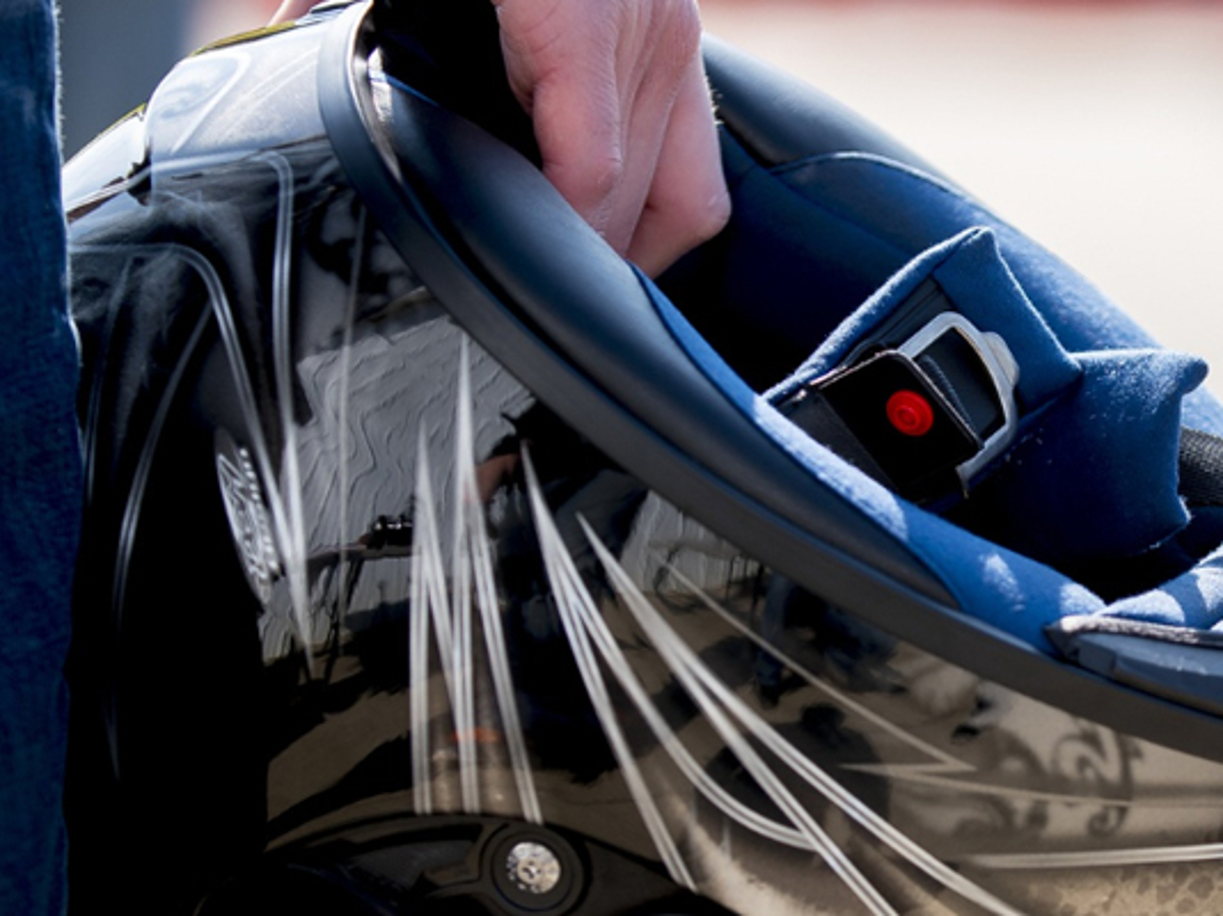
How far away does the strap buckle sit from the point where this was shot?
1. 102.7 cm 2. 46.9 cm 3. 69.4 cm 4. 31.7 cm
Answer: 1
